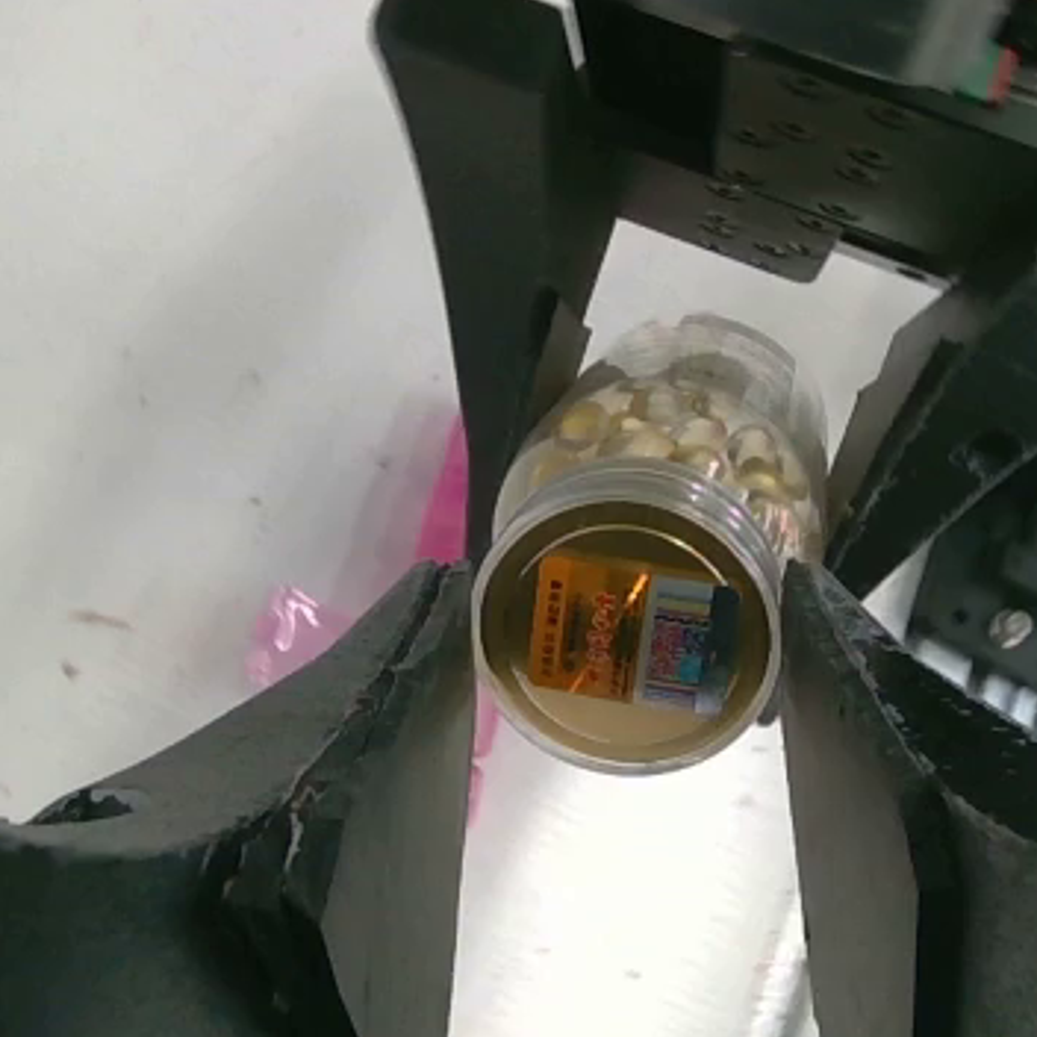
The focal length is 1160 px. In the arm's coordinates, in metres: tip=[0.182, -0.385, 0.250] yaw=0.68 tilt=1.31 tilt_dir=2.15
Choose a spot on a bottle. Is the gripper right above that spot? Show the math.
Bottle: pixel (664, 496)
Where the gripper would land: (635, 590)
Gap right in the image ≈ 0.000 m
Gap up in the image ≈ 0.009 m
Image right, in the arm's axes = (cos(yaw), sin(yaw)) = (cos(0.68), sin(0.68)) = (0.778, 0.629)
Image up, in the arm's axes = (-sin(yaw), cos(yaw)) = (-0.629, 0.778)
Move = gap right * image right + gap up * image up = 0.000 * (0.778, 0.629) + 0.009 * (-0.629, 0.778) = (-0.006, 0.007) m
Target = tip + move = (0.182, -0.385) + (-0.006, 0.007) = (0.176, -0.378) m
Length of the move = sqrt((-0.006)^2 + 0.007^2) = 0.009 m
Lined up (within 0.02 m)? 0.009 < 0.02, so yes
